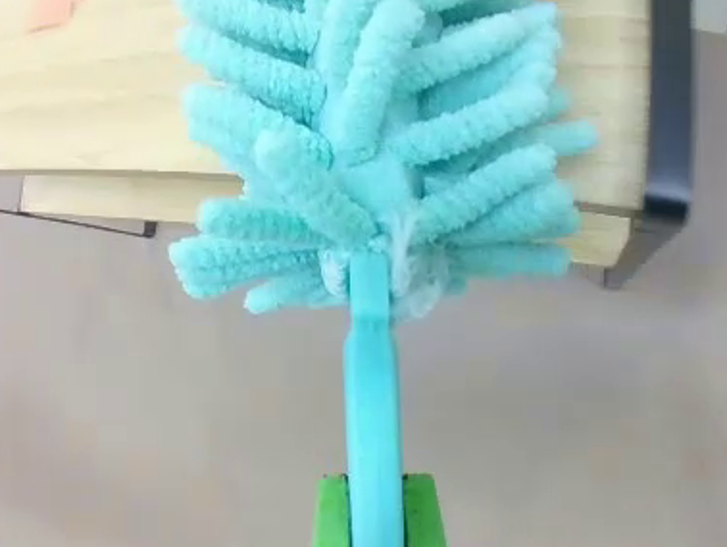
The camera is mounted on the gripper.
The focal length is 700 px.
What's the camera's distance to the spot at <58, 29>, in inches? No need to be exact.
The camera sees the spot at <58, 29> at a depth of 9 in.

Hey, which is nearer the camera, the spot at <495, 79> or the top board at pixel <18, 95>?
Comparing the spot at <495, 79> and the top board at pixel <18, 95>, the smaller distance from the camera belongs to the spot at <495, 79>.

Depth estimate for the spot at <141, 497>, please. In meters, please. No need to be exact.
From where the picture was taken, the spot at <141, 497> is about 0.59 m away.

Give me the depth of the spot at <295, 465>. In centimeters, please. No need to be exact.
The depth of the spot at <295, 465> is 55 cm.

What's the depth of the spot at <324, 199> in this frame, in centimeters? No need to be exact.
The distance between the lens and the spot at <324, 199> is 12 cm.

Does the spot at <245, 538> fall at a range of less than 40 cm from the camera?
No

